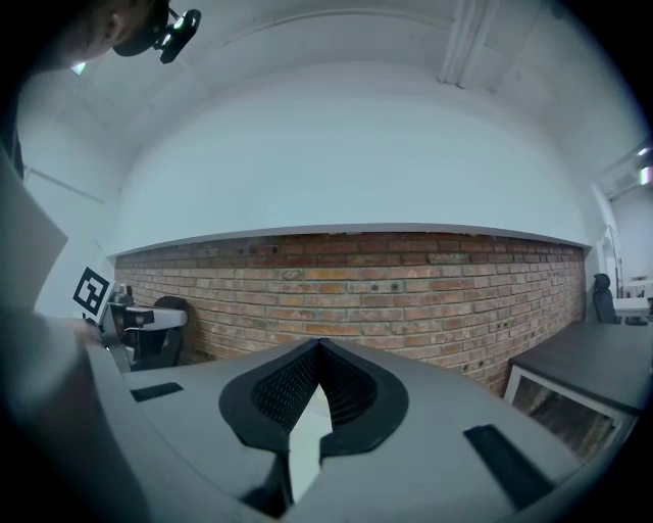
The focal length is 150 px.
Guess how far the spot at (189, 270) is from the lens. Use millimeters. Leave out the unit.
769
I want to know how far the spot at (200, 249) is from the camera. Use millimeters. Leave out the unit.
774
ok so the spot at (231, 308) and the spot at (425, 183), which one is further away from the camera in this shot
spot at (231, 308)
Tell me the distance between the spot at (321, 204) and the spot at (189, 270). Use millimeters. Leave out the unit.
879
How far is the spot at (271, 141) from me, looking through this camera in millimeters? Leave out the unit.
640
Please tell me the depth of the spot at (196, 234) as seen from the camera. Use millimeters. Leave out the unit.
619
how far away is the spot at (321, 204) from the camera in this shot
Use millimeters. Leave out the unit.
551
